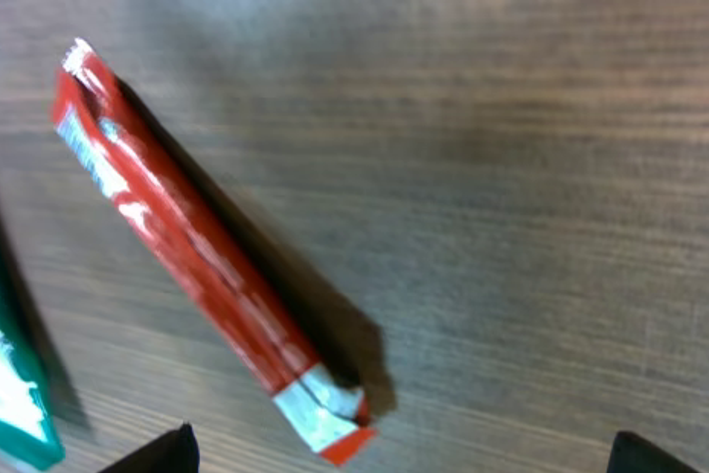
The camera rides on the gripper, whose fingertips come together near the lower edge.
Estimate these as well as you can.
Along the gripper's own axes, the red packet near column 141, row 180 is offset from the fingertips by 8.0 centimeters to the left, 3.5 centimeters up and 7.5 centimeters forward.
